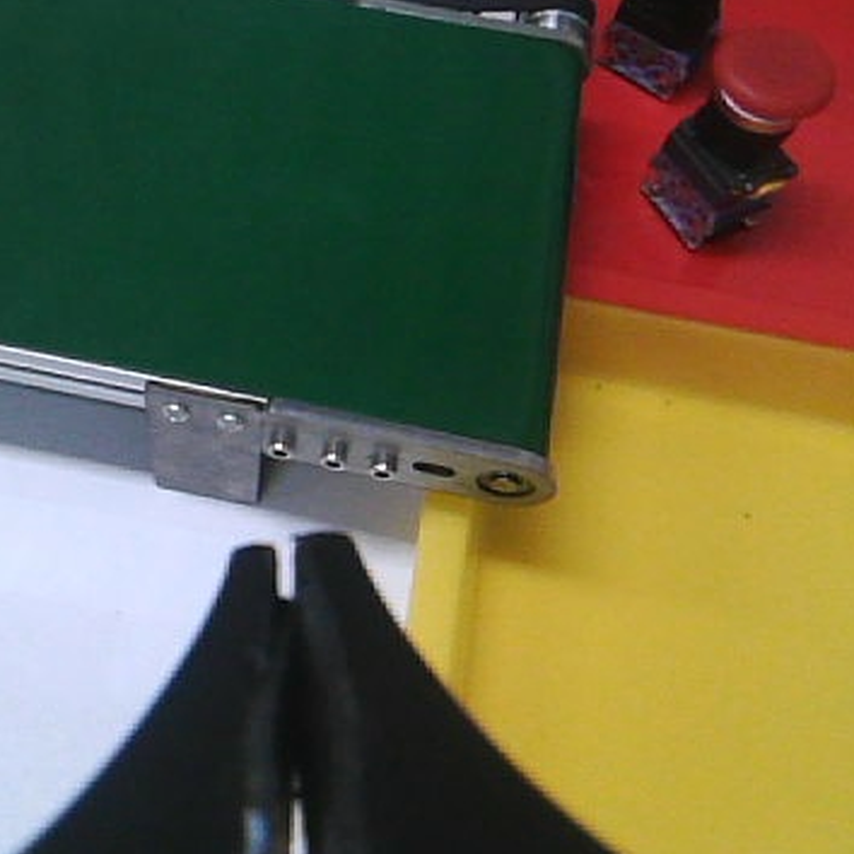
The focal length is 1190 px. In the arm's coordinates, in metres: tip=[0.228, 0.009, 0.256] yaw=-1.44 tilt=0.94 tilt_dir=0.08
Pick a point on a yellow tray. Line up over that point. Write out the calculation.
Yellow tray: at (749, 676)
Where the gripper would land: below the image
Gap right in the image ≈ 0.148 m
Gap up in the image ≈ 0.067 m
Image right, in the arm's axes = (cos(yaw), sin(yaw)) = (cos(-1.44), sin(-1.44)) = (0.130, -0.991)
Image up, in the arm's axes = (-sin(yaw), cos(yaw)) = (0.991, 0.130)
Move = gap right · image right + gap up · image up = 0.148 · (0.130, -0.991) + 0.067 · (0.991, 0.130) = (0.086, -0.138) m
Target = tip + move = (0.228, 0.009) + (0.086, -0.138) = (0.314, -0.129) m
Distance to move = √(0.086² + (-0.138)²) = 0.163 m
Lined up to begin with (within 0.02 m)? 0.163 ≥ 0.02, so no
